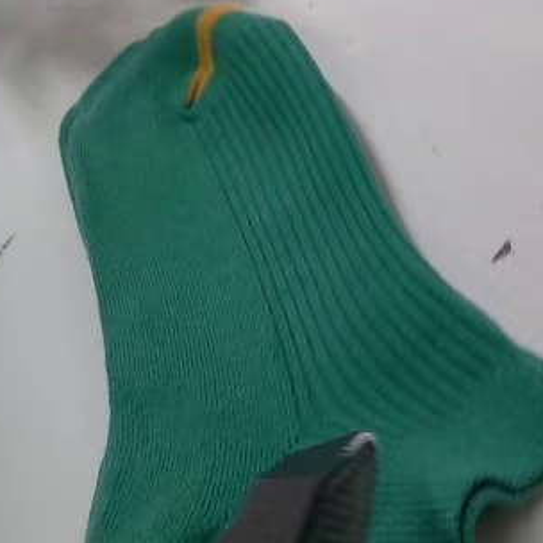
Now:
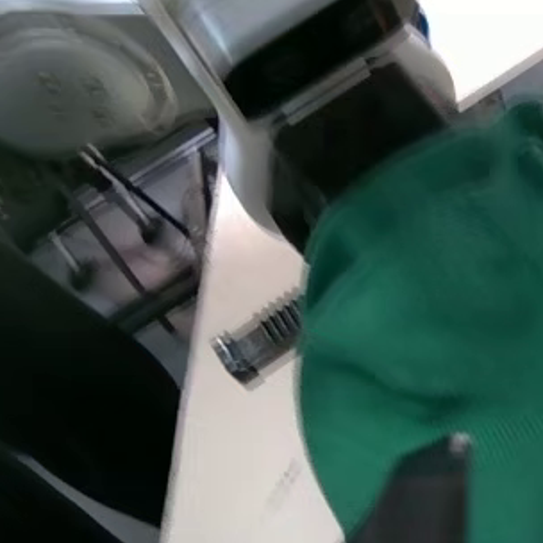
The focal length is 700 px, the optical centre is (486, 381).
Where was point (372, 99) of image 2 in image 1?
out of view
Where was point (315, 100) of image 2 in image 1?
out of view
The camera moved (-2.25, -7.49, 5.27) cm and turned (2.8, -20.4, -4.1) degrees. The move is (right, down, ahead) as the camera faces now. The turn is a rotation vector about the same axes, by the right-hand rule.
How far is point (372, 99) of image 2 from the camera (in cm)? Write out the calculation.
Same point in image 1: out of view, so can't triangulate
Estimated depth ≈ 16.6 cm
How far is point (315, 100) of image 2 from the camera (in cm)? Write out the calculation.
Same point in image 1: out of view, so can't triangulate
Estimated depth ≈ 16.0 cm
